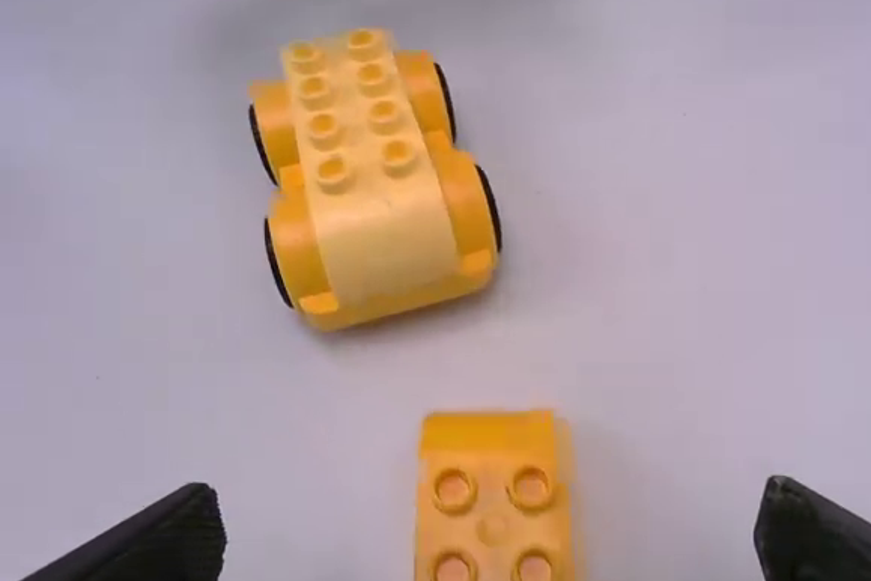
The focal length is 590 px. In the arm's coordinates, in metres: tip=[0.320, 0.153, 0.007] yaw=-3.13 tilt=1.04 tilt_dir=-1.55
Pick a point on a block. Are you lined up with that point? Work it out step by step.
Block: pixel (495, 533)
Going straight down, the gripper lands at: (491, 543)
Error right in the image: about 0.001 m
Error up in the image: about 0.002 m
Image right, in the arm's axes = (cos(yaw), sin(yaw)) = (cos(-3.13), sin(-3.13)) = (-1.000, -0.012)
Image up, in the arm's axes = (-sin(yaw), cos(yaw)) = (0.012, -1.000)
Move = error right * image right + error up * image up = 0.001 * (-1.000, -0.012) + 0.002 * (0.012, -1.000) = (-0.001, -0.002) m
Target = tip + move = (0.320, 0.153) + (-0.001, -0.002) = (0.319, 0.151) m
Length of the move = sqrt((-0.001)^2 + (-0.002)^2) = 0.002 m
Lined up (within 0.02 m)? 0.002 < 0.02, so yes
